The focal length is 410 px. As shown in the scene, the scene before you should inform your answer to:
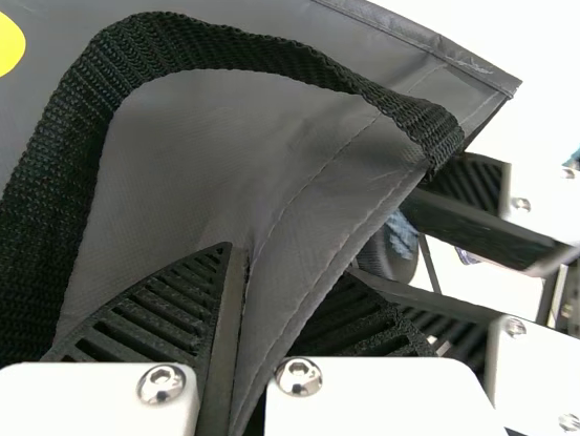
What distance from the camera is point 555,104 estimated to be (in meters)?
0.662

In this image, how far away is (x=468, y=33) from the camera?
0.581 metres

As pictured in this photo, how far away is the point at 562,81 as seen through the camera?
0.653 metres

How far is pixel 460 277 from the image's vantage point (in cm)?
56.7

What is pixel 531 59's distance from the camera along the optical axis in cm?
68.9

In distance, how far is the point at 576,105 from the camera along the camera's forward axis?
641mm

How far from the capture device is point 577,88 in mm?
638

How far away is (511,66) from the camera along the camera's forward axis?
2.354 ft
